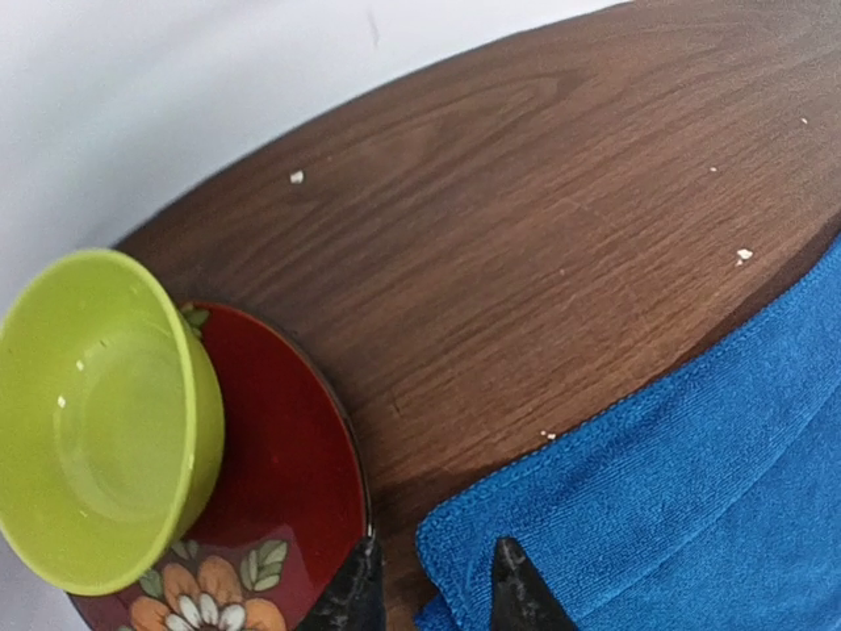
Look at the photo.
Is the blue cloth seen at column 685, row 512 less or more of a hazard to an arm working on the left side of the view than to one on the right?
less
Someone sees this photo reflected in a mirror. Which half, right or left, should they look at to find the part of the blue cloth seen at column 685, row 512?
left
